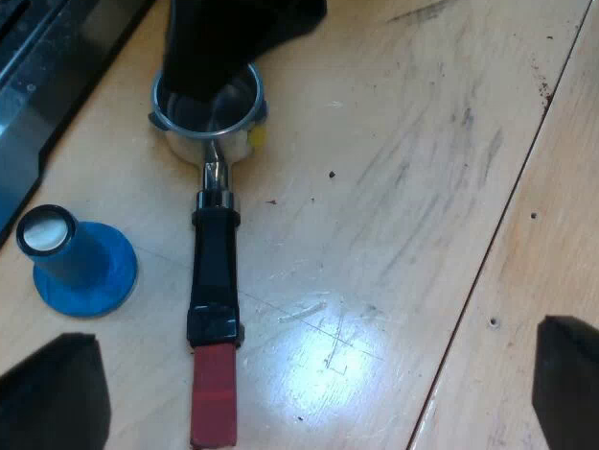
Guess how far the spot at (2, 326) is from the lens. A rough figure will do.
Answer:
0.30 meters
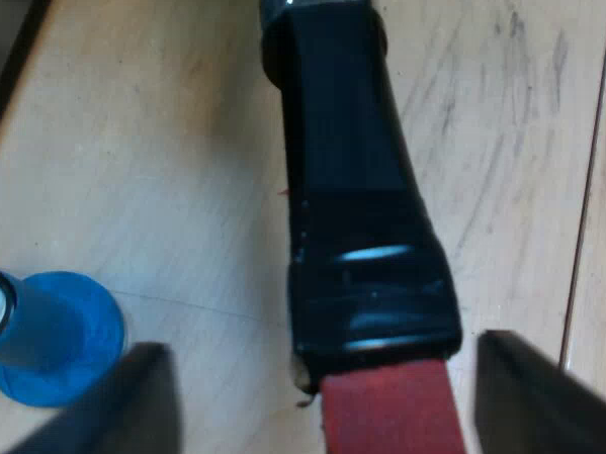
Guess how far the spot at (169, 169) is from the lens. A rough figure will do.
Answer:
0.26 meters
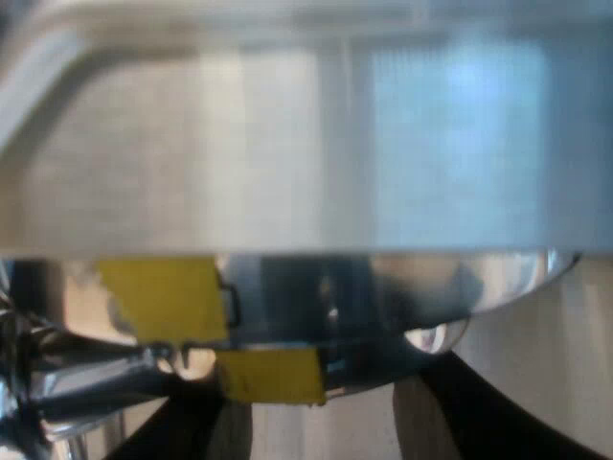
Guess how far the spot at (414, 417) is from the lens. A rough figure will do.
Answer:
0.10 meters
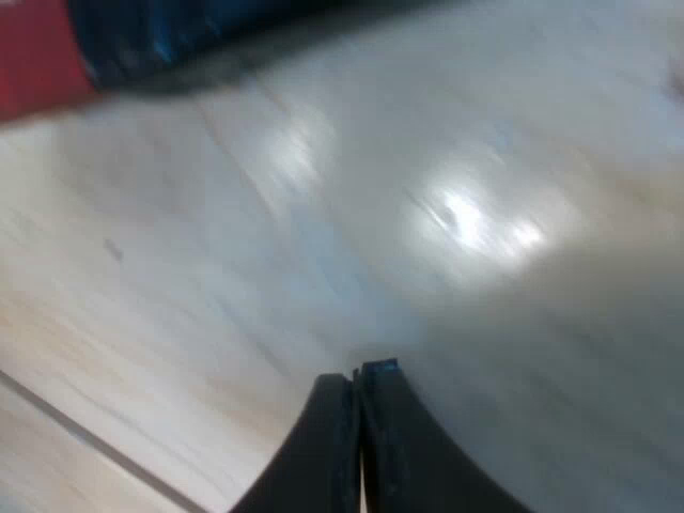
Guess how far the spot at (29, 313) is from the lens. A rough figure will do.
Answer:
0.18 meters
